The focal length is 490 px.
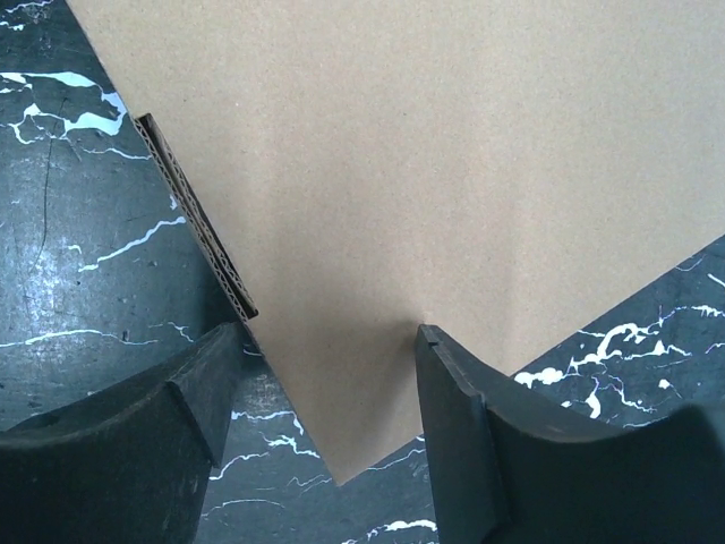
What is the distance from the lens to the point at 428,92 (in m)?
0.143

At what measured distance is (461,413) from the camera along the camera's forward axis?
91 mm

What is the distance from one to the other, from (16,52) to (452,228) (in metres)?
0.159

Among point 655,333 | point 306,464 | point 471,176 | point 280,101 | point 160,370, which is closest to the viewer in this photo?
point 160,370

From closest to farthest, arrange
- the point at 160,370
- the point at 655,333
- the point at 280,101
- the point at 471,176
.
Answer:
1. the point at 160,370
2. the point at 280,101
3. the point at 471,176
4. the point at 655,333

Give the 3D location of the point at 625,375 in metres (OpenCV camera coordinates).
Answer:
(0.140, 0.055, 0.262)

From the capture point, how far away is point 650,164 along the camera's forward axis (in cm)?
17.2

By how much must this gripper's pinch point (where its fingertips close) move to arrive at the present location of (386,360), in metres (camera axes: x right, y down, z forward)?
(0.019, 0.008, 0.004)

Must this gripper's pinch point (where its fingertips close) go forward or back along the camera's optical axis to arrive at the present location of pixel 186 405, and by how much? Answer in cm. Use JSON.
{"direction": "back", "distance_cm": 5.3}

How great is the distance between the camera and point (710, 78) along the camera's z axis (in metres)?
0.175

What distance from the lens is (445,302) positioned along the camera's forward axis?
0.156 m

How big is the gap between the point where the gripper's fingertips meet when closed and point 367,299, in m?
0.017

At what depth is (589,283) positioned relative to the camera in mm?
172

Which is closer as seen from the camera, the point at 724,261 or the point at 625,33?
the point at 625,33

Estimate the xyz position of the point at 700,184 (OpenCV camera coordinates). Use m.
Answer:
(0.122, -0.032, 0.179)

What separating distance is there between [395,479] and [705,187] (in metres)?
0.173

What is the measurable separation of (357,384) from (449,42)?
0.346 ft

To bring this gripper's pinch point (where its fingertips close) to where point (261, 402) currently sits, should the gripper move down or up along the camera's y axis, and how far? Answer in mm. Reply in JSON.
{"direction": "down", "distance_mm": 35}

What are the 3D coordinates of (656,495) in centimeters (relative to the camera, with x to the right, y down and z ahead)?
(2.4, 1.8, 4.0)

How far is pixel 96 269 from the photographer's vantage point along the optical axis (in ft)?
0.584

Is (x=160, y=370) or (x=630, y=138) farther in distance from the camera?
(x=630, y=138)

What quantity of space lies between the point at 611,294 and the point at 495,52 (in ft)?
0.302

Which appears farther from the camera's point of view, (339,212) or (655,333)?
(655,333)

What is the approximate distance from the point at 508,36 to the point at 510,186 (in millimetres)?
45

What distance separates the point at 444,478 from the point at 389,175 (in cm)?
8.2

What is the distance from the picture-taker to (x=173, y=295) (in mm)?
187

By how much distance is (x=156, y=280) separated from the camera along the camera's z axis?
185mm
